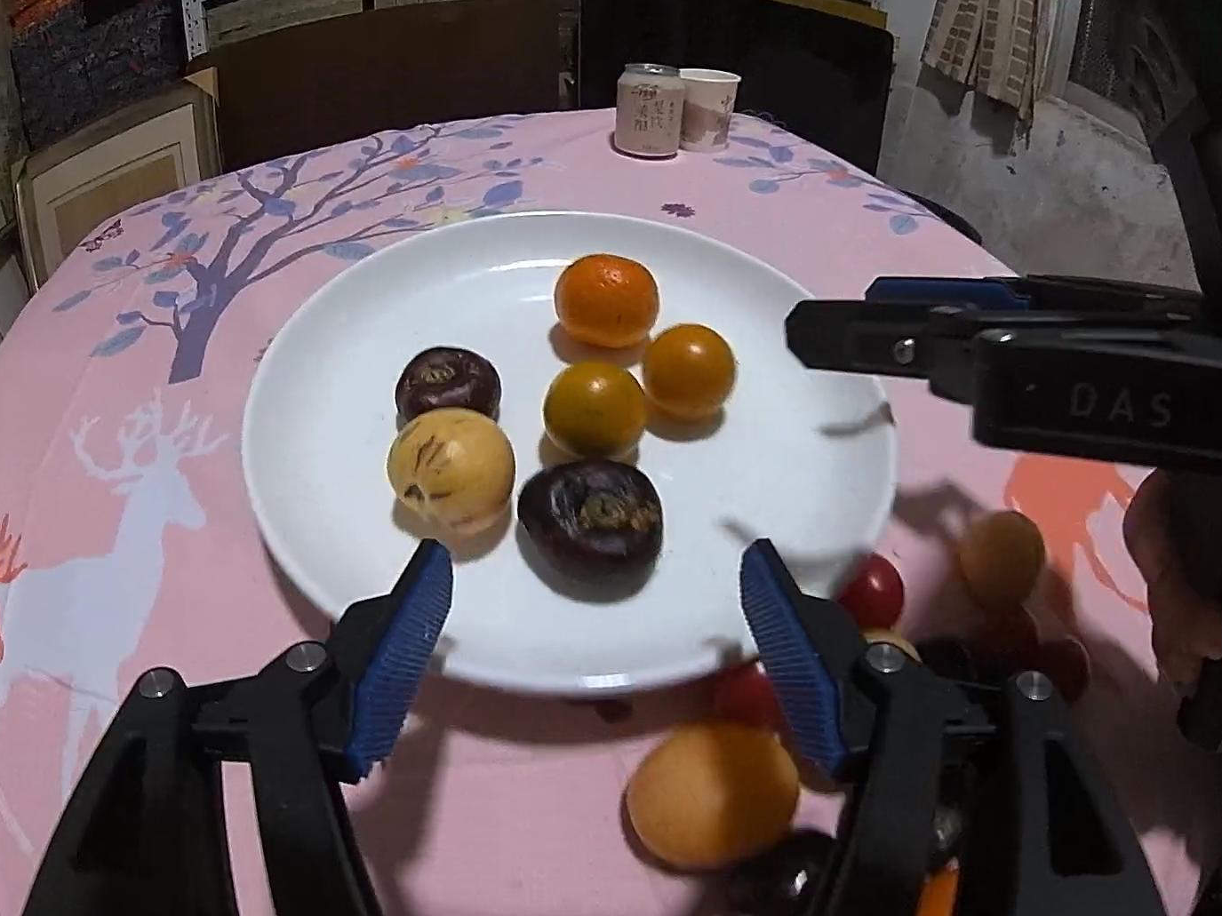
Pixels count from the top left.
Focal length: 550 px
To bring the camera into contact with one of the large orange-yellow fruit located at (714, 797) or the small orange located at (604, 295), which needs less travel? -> the large orange-yellow fruit
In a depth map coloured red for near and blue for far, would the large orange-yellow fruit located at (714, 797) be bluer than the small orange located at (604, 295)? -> no
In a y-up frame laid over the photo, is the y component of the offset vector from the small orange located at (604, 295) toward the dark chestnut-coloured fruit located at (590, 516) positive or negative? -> negative
